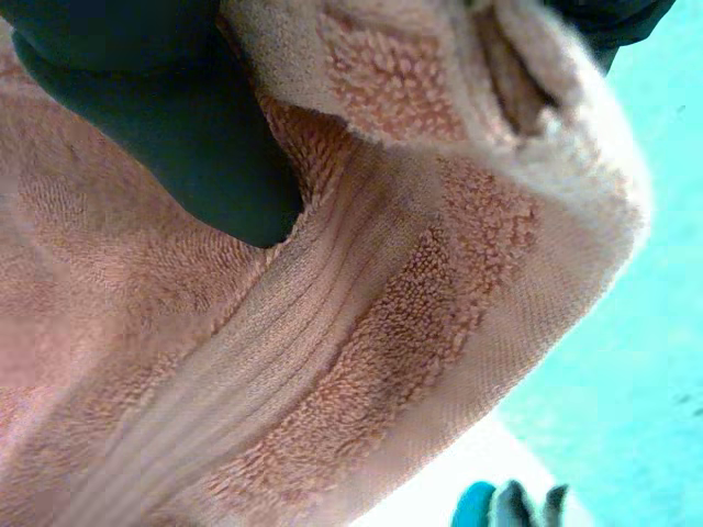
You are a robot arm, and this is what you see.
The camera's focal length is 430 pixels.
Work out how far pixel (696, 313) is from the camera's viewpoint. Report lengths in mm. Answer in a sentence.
In camera coordinates, pixel (696, 313) has a depth of 518 mm.

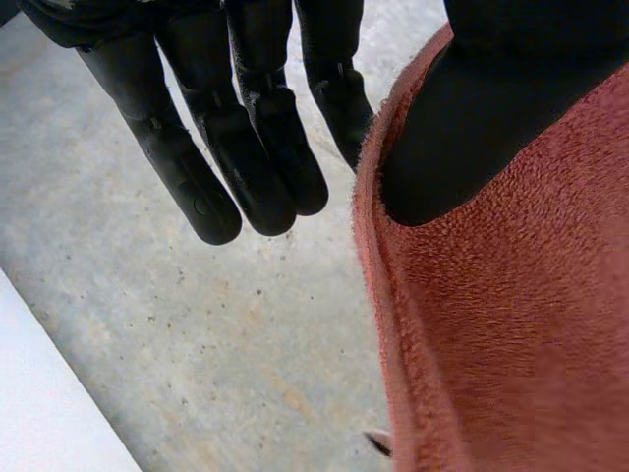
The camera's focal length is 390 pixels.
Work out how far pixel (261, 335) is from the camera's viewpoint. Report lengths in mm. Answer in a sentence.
In camera coordinates, pixel (261, 335) has a depth of 577 mm.

